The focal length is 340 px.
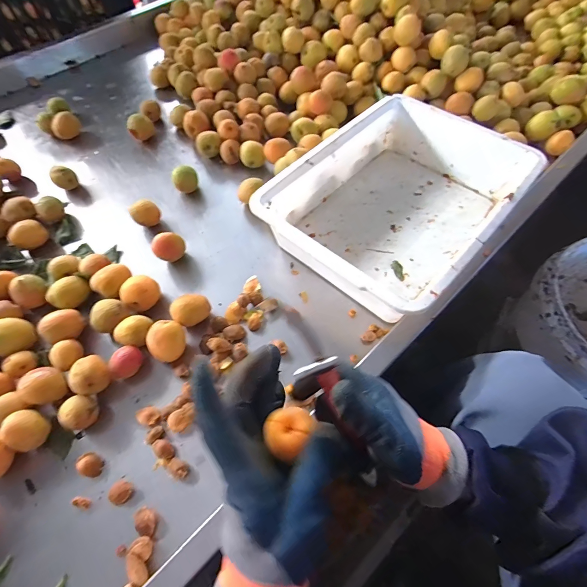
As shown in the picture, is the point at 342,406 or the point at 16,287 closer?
the point at 342,406

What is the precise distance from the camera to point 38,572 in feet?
1.12

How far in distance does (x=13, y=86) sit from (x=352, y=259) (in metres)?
0.92

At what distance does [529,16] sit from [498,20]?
0.10 m

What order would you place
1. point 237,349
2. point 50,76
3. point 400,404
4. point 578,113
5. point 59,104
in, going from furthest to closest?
point 50,76 → point 59,104 → point 578,113 → point 237,349 → point 400,404

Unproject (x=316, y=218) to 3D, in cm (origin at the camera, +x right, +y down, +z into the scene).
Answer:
(3.8, -12.3, 54.9)

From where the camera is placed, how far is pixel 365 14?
0.68 m

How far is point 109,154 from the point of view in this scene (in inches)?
26.29

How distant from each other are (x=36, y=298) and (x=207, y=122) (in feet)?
1.42

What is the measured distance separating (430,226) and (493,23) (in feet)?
2.39

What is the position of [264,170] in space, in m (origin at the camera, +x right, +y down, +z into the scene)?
(-0.054, -0.227, 0.623)

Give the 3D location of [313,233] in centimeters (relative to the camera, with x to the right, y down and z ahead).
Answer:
(3.2, -9.6, 53.4)

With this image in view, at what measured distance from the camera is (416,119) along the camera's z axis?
571mm

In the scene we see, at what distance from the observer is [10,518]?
36.5cm

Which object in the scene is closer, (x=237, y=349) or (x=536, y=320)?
(x=237, y=349)

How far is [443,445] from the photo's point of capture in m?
0.26

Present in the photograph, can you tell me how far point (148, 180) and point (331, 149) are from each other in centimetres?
35.0

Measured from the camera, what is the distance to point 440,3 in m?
0.80

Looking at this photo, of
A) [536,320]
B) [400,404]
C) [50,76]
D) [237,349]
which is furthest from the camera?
[50,76]

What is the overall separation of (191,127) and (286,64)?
270 millimetres

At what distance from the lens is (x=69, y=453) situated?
397 millimetres

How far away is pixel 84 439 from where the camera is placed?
1.330 feet

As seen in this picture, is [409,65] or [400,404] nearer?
[400,404]
